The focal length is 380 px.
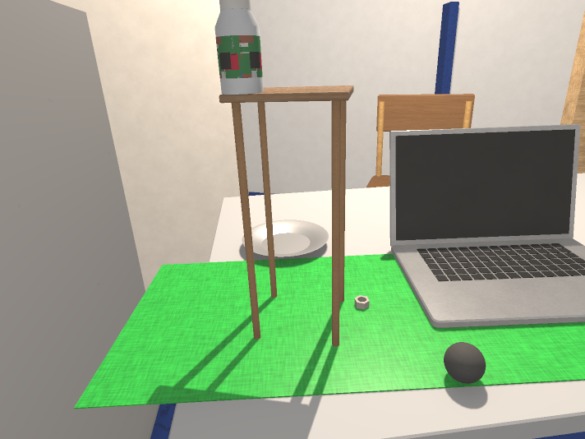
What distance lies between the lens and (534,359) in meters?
0.443

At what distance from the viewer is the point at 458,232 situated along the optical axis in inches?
27.71

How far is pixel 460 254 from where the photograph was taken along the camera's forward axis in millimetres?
662

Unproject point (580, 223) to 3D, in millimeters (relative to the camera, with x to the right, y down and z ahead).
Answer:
(620, 8, 798)

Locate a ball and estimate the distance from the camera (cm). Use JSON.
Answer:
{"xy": [464, 362], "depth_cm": 39.7}

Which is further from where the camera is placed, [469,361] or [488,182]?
[488,182]

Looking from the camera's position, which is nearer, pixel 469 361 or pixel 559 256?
pixel 469 361

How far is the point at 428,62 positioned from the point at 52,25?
224.8cm

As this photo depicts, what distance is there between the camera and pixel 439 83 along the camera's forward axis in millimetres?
2373

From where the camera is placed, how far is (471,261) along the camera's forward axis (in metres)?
0.638

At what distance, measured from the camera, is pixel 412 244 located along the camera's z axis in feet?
2.323

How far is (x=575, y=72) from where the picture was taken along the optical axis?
4.993 ft

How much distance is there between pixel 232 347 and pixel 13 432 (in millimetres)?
349

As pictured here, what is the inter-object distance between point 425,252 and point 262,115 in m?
0.389

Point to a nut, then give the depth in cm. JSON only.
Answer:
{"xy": [361, 302], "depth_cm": 54.8}

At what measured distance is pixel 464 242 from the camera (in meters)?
0.707

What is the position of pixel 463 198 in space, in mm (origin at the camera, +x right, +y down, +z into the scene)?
(319, -39, 694)

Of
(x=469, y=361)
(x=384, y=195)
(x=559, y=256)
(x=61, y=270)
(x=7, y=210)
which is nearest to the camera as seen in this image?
(x=469, y=361)

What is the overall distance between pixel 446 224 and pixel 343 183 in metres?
0.307

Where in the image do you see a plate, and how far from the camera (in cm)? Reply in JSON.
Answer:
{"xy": [289, 237], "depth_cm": 77.7}

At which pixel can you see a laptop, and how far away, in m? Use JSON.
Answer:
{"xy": [496, 228], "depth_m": 0.702}
